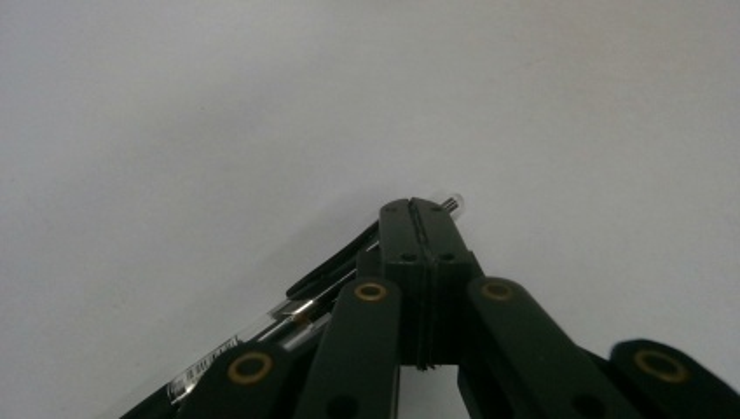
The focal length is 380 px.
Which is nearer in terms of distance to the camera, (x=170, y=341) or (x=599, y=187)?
(x=170, y=341)

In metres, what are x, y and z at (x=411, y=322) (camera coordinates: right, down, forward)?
(0.009, 0.023, 0.075)

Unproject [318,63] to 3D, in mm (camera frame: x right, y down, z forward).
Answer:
(-19, -57, 147)

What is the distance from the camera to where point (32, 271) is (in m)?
0.11

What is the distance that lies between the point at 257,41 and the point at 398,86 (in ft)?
0.20

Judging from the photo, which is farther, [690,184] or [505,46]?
[505,46]

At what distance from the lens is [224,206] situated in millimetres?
122

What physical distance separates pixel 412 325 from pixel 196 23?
0.484 ft

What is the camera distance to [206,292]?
4.36 inches

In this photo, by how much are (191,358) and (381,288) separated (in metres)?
0.07

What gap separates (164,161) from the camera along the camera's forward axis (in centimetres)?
12.7

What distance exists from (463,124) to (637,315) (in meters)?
0.08

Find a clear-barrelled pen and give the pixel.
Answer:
(290, 313)

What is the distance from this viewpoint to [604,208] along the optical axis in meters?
0.13

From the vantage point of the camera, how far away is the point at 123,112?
0.13 metres

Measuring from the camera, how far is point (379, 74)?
0.480 ft

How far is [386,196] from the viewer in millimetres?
126
